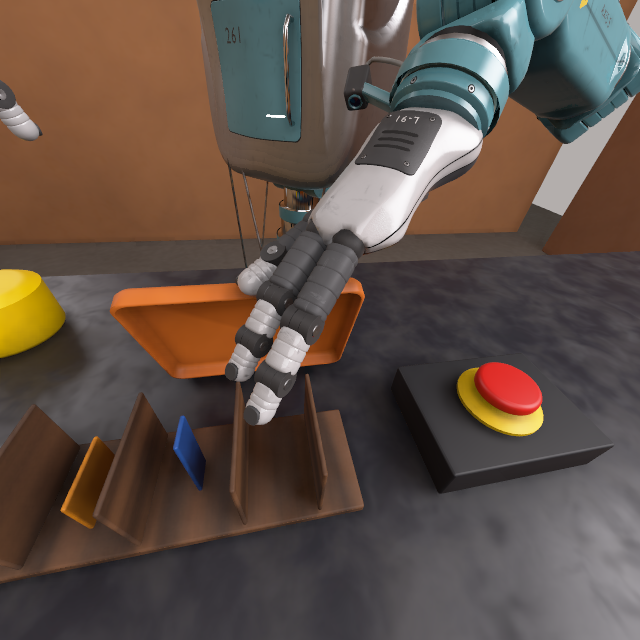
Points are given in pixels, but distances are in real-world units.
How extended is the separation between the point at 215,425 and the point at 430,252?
239.0cm

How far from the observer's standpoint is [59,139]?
1714 mm

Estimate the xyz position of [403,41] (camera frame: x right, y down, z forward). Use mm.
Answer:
(152, -506, 499)

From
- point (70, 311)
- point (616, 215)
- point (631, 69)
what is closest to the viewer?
point (631, 69)

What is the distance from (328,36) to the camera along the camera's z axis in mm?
422

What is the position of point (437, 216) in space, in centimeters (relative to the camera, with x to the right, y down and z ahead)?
(107.6, -94.8, 251.4)

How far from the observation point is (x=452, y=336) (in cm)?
35.4

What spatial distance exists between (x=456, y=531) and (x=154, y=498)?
214 mm

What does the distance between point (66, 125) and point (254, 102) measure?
2002mm

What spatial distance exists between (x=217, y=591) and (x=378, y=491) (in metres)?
0.120

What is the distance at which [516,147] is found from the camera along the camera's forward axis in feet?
7.378

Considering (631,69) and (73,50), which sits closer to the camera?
(631,69)

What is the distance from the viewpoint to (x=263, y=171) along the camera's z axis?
1.910 ft

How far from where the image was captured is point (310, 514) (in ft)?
0.624

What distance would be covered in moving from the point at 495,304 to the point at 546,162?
2916 millimetres

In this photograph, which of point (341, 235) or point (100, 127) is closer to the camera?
point (341, 235)

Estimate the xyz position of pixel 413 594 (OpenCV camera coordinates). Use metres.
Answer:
(0.057, 0.168, 0.168)

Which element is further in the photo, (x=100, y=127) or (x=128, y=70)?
(x=100, y=127)

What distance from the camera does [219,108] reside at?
596mm

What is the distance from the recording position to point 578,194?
2.126 m

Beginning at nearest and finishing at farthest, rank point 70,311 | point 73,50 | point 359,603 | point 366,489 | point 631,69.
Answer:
point 359,603, point 366,489, point 631,69, point 70,311, point 73,50

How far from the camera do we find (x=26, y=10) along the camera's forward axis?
1.384 meters

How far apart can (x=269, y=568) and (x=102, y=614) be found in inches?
3.67
